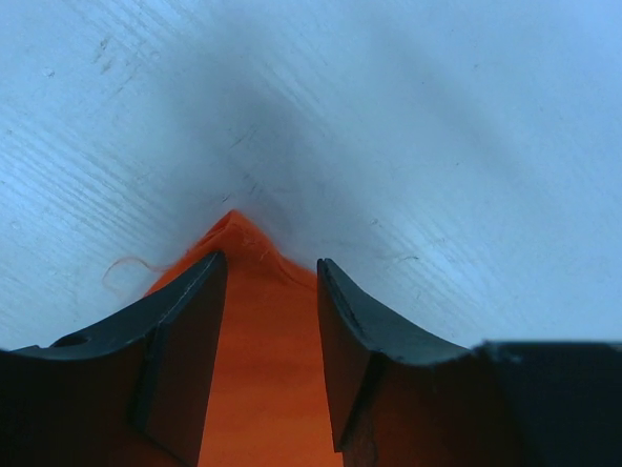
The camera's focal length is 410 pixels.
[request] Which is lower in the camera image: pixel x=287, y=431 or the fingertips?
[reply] Pixel x=287, y=431.
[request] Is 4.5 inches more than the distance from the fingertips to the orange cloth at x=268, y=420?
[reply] Yes.
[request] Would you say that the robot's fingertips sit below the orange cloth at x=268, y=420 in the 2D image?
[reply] No.
